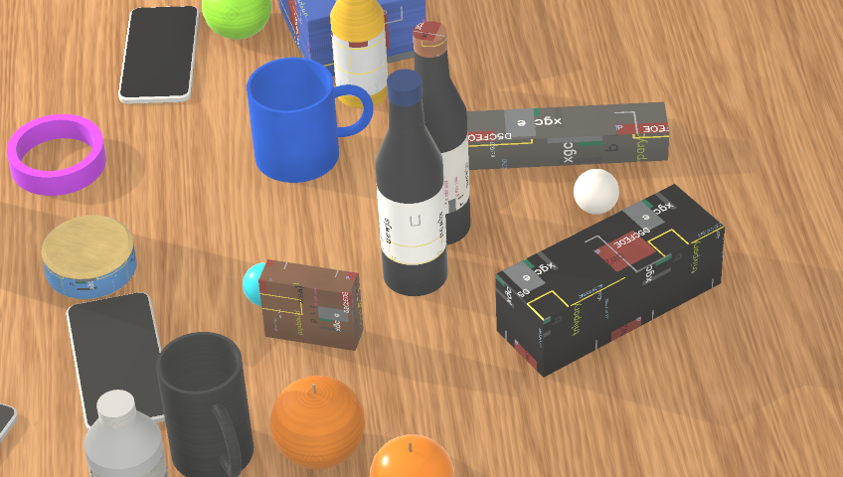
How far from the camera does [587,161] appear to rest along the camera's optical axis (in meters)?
2.22

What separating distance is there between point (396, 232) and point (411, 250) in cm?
2.4

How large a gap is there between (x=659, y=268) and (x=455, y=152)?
213 millimetres

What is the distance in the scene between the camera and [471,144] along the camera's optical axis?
2.20m

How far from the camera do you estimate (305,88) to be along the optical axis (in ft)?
7.34

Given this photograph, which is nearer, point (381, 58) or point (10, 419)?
point (10, 419)

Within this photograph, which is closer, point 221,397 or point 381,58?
point 221,397

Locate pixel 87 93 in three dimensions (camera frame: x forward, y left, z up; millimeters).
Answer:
(2328, 339, 147)

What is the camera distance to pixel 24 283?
2130 mm

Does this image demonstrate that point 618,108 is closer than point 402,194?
No

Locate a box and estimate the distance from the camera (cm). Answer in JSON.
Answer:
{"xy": [608, 279], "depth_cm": 199.9}

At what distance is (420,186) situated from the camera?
2.01 metres

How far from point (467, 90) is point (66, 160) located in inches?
15.99

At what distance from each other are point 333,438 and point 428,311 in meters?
0.22

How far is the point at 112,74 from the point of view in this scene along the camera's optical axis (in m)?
2.35

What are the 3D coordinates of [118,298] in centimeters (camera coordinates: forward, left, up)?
(209.8, 27.7, -5.5)

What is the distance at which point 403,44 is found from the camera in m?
2.33

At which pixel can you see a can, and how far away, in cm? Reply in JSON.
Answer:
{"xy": [88, 256], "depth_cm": 210.1}

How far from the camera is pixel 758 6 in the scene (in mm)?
2389
